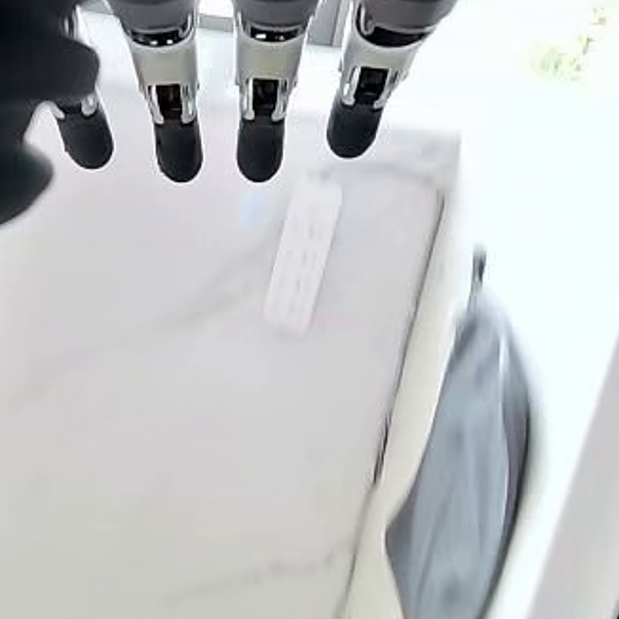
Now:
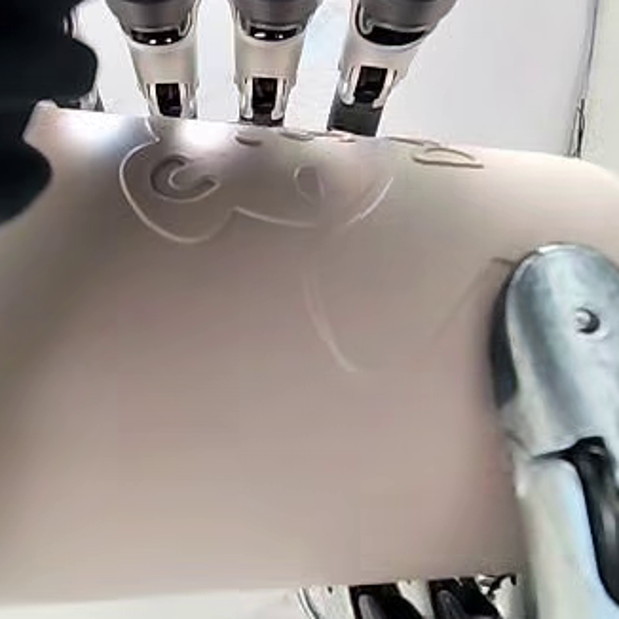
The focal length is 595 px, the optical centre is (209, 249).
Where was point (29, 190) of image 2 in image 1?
on the gripper
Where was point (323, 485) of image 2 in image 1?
out of view
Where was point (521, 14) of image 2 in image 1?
[338, 327]
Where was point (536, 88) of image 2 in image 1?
[344, 380]
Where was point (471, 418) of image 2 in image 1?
out of view
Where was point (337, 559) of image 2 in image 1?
out of view
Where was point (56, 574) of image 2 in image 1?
out of view
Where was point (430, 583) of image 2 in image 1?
out of view
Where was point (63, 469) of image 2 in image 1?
out of view
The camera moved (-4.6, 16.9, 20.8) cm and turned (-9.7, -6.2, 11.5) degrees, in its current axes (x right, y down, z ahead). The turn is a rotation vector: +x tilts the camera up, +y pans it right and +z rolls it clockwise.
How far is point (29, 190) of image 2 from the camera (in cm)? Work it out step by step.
Match in image 1: it moves with the camera, so can't triangulate
Depth by eye: about 6.2 cm
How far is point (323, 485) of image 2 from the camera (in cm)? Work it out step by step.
Match in image 1: out of view, so can't triangulate
Depth by eye: about 8.1 cm
